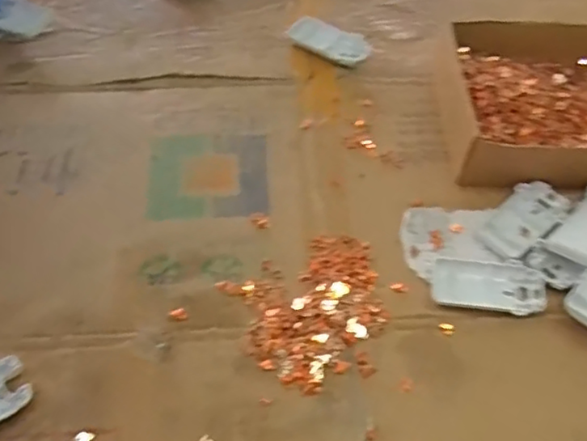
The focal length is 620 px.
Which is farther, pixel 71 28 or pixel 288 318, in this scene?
pixel 71 28

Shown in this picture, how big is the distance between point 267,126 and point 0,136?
26.3 cm

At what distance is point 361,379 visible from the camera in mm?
488

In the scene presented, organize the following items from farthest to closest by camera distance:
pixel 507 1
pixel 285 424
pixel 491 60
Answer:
1. pixel 507 1
2. pixel 491 60
3. pixel 285 424

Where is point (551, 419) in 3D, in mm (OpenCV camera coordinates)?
(198, 153, 472)

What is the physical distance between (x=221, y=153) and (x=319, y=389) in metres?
0.25

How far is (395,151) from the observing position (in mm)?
623

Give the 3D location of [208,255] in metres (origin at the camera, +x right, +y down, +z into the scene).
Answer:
(-0.075, 0.031, 0.544)

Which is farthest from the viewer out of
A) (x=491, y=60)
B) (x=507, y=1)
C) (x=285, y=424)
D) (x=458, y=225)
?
(x=507, y=1)

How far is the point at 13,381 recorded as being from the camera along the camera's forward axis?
474mm

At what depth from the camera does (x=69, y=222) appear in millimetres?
560

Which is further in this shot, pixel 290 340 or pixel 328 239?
pixel 328 239

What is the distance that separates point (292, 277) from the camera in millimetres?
536

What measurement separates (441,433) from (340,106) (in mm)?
346

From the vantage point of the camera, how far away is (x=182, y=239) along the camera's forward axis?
1.808ft

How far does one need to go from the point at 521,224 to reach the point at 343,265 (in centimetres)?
17.6

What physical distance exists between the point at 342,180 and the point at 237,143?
11.2 centimetres

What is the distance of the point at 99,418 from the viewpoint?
46.8 cm

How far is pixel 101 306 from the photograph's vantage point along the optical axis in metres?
0.52

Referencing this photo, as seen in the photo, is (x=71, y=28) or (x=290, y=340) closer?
(x=290, y=340)

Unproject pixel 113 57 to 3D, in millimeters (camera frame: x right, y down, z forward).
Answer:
(-199, -180, 686)

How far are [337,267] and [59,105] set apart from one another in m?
0.35

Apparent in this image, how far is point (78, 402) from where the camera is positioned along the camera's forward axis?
1.557 feet
